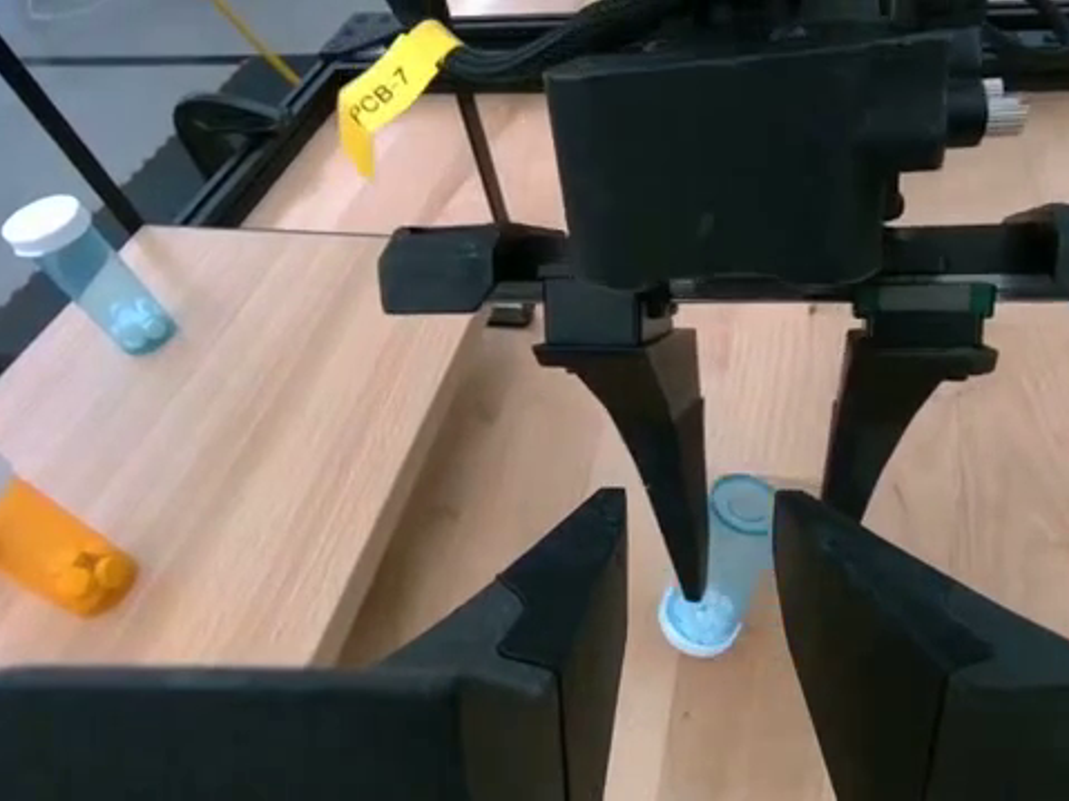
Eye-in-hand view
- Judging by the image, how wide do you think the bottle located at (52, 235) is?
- Around 0.9 inches
